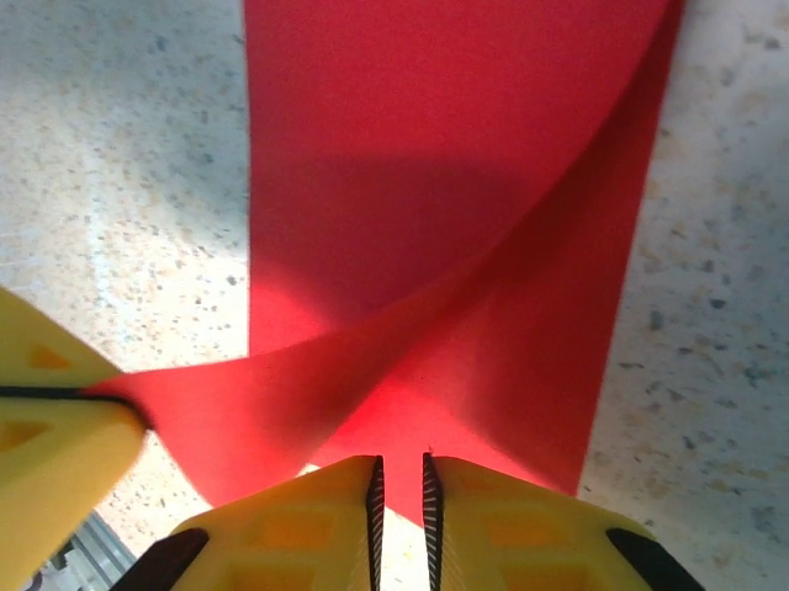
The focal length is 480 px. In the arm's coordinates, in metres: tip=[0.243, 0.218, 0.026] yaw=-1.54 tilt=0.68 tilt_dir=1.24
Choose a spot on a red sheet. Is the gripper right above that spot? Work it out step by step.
Red sheet: pixel (450, 148)
Going straight down, the gripper lands at: (453, 439)
Error right in the image ≈ -0.001 m
Error up in the image ≈ 0.063 m
Image right, in the arm's axes = (cos(yaw), sin(yaw)) = (cos(-1.54), sin(-1.54)) = (0.031, -1.000)
Image up, in the arm's axes = (-sin(yaw), cos(yaw)) = (1.000, 0.031)
Move = error right × image right + error up × image up = -0.001 × (0.031, -1.000) + 0.063 × (1.000, 0.031) = (0.063, 0.003) m
Target = tip + move = (0.243, 0.218) + (0.063, 0.003) = (0.306, 0.221) m
Length of the move = √(0.063² + 0.003²) = 0.063 m
Lined up (within 0.02 m)? 0.063 ≥ 0.02, so no
